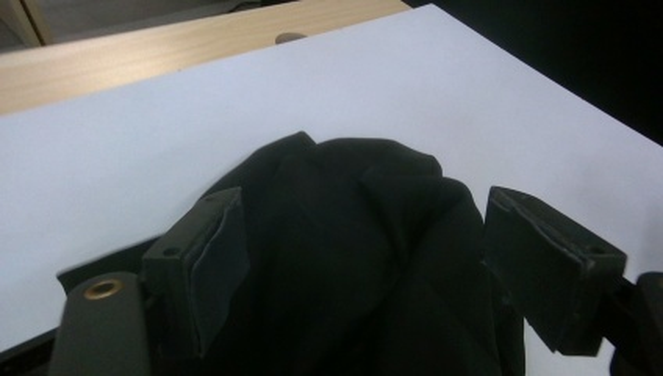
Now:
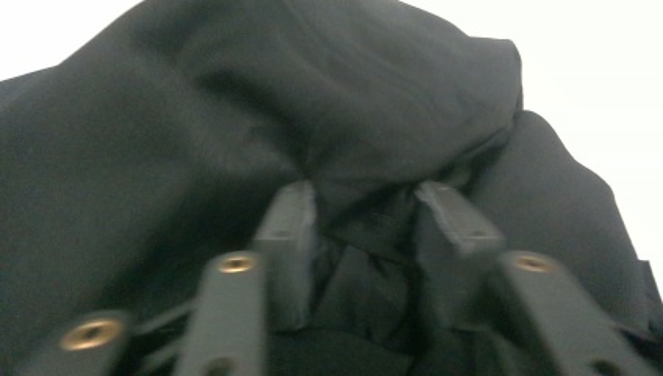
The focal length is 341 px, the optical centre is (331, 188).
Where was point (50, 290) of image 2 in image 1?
out of view
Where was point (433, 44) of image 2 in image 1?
[375, 176]
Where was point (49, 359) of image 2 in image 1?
on the gripper
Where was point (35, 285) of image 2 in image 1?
out of view
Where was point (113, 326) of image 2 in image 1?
on the gripper
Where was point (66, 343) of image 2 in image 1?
on the gripper
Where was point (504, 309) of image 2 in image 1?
on the gripper
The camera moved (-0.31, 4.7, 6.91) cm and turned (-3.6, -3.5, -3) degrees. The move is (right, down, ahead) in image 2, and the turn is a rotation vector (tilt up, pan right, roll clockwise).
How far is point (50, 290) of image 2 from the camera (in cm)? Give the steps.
Match in image 1: out of view, so can't triangulate
Estimated depth ≈ 9.4 cm
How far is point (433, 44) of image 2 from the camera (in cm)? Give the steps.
Match in image 1: (375, 176)
Lens distortion: small
Corrected for the turn = (375, 176) rotated by (3.6, 3.5, 3) degrees = (398, 157)
Parallax in y = 157 - 44 = 113 px
Pixels from centre = 157 - 188 = -31 px
Depth = (focal length × move down - pixels from centre × move ahead) / parallax = (341 × 4.7 - (-31) × 6.91) / 113 = (1602.7 - (-214.21)) / 113 = 1816.91 / 113 = 16.1 cm
